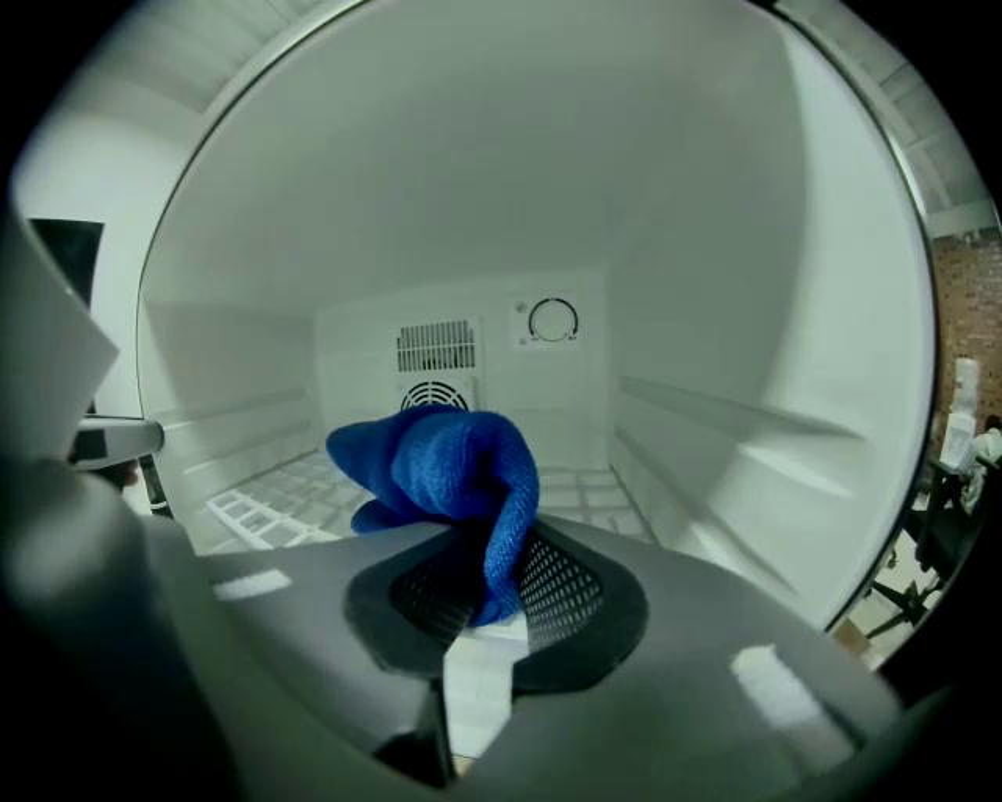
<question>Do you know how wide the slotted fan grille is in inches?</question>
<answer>2.0 inches</answer>
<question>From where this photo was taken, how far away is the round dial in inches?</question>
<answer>8.3 inches</answer>
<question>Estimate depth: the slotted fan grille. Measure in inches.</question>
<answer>9.3 inches</answer>
